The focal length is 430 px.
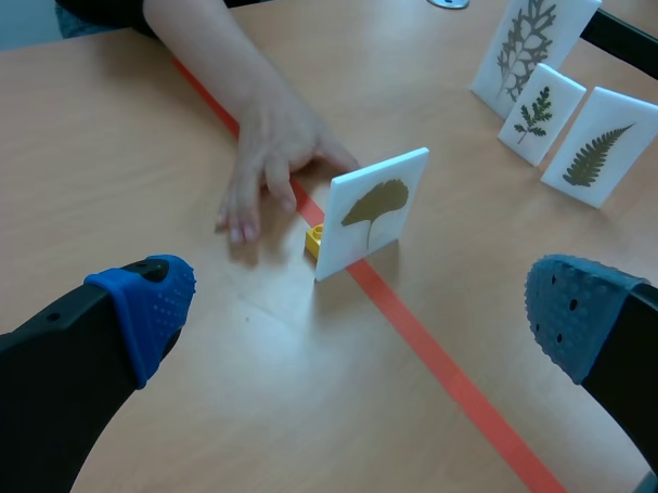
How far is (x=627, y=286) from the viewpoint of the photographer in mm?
78

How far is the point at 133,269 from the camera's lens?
94 mm

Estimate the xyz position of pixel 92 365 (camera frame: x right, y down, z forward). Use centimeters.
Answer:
(-4.4, 2.2, 7.8)

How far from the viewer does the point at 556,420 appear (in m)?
0.294

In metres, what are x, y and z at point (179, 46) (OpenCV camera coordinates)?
(-0.153, -0.206, 0.437)

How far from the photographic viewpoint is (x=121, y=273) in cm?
8.9

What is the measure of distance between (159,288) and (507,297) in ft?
1.055

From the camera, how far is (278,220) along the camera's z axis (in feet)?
1.238

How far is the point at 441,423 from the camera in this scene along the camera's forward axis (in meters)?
0.285

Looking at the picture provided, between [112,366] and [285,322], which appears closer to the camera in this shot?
[112,366]

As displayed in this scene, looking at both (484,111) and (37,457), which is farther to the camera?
(484,111)

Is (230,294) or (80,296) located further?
(230,294)

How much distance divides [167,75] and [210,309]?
0.316m

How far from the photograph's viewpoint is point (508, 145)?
1.584 ft

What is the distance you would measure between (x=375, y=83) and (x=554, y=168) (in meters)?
0.230

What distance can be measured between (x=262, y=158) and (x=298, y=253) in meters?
0.090

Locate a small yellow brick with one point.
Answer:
(313, 241)

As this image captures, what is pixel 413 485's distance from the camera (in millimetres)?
259
